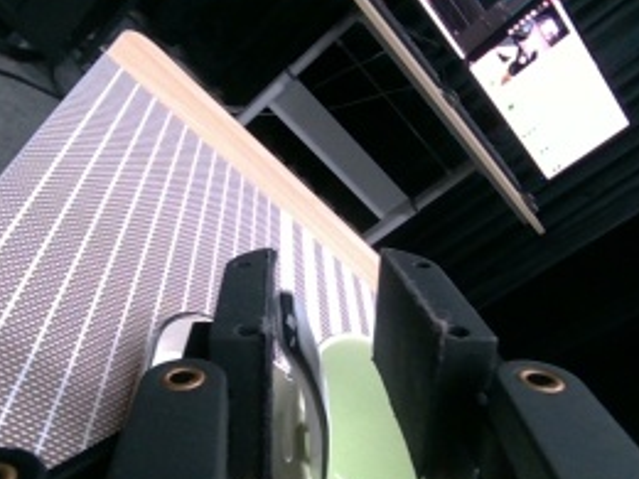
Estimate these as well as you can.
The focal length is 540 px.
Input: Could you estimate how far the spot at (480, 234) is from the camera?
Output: 265 cm
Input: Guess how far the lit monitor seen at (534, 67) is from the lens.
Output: 197 cm
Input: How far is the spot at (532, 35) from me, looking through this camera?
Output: 191 cm
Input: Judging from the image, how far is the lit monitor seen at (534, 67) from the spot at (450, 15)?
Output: 36 cm
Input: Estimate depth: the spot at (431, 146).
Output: 218 cm
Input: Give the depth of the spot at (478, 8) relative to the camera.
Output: 187 cm
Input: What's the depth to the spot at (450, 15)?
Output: 188 cm
